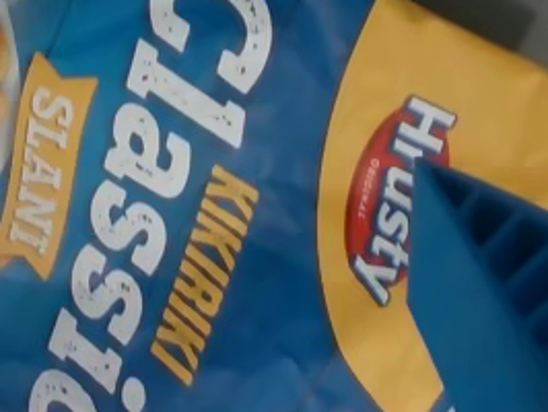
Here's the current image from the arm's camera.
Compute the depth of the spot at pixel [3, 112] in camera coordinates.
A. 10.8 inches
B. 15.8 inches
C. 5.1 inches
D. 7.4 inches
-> A.
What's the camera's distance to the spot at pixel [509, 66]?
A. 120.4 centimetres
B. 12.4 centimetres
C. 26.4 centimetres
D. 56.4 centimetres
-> C.
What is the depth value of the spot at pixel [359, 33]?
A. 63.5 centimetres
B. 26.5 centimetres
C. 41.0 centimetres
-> B.
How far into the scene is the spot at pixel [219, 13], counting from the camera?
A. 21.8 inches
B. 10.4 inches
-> B.
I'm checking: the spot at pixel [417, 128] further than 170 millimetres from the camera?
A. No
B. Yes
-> B.
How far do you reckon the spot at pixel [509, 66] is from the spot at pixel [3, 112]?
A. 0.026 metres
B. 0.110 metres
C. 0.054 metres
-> B.
